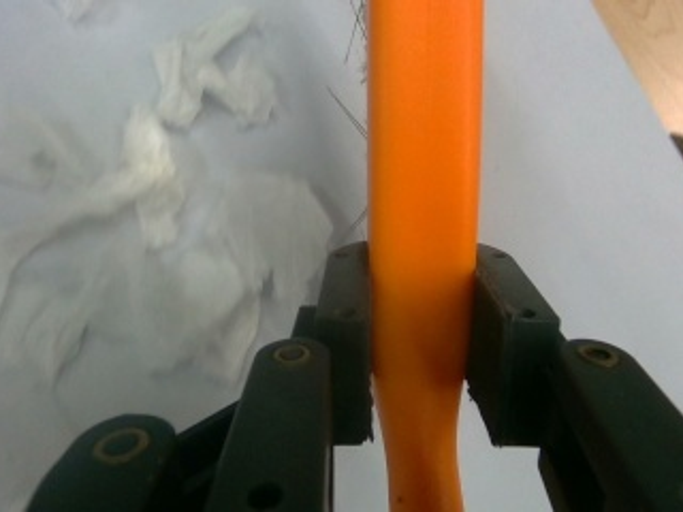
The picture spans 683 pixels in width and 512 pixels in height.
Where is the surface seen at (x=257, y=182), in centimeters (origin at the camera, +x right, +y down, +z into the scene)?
(-3.3, -2.9, 18.5)

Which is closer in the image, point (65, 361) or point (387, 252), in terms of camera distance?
point (387, 252)

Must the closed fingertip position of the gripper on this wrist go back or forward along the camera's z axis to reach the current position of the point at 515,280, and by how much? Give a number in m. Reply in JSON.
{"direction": "back", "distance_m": 0.025}

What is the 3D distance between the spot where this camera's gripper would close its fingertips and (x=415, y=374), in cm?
2.5

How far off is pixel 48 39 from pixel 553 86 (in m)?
0.217

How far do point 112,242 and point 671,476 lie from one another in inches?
7.00

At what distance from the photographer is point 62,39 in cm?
18.2

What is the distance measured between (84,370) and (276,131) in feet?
0.368

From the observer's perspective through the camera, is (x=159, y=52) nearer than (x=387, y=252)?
No

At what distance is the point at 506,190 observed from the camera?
0.208 metres

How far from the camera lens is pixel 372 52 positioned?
0.086m

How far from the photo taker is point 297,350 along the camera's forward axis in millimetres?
74

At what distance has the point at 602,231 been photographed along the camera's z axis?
215 millimetres

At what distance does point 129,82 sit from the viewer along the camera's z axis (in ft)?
0.604

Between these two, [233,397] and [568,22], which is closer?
[233,397]

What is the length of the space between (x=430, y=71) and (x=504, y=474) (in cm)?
17.6

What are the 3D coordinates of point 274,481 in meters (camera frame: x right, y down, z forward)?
(-0.007, 0.024, 0.049)

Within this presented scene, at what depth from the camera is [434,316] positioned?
9.1 cm

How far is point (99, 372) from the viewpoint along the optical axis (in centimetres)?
17.0

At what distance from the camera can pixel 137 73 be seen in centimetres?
18.5

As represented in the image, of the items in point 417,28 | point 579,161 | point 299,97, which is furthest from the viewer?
point 579,161

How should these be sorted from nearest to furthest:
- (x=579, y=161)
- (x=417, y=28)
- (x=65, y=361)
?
(x=417, y=28), (x=65, y=361), (x=579, y=161)

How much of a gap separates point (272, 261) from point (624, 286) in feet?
0.545

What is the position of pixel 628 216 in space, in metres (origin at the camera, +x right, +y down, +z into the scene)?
(0.142, -0.019, 0.218)

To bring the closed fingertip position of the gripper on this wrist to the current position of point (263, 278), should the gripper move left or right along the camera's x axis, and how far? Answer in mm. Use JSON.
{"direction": "left", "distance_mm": 47}

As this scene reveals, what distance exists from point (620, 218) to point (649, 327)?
0.055 meters

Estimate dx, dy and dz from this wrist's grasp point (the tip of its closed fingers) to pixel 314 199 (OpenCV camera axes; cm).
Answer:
(-2.7, -2.9, 7.6)
